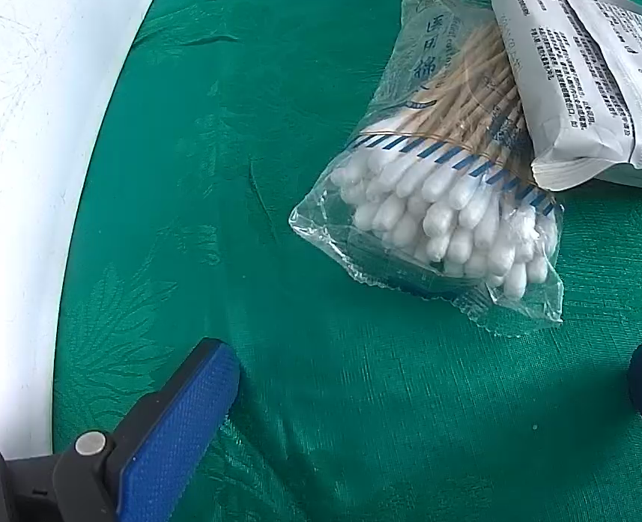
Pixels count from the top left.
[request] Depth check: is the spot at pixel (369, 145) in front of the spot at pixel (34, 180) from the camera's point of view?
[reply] yes
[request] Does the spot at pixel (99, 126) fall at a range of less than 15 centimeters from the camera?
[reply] no
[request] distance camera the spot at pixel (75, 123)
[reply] 17.1 centimeters
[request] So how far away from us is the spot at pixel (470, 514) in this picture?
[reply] 9.2 centimeters
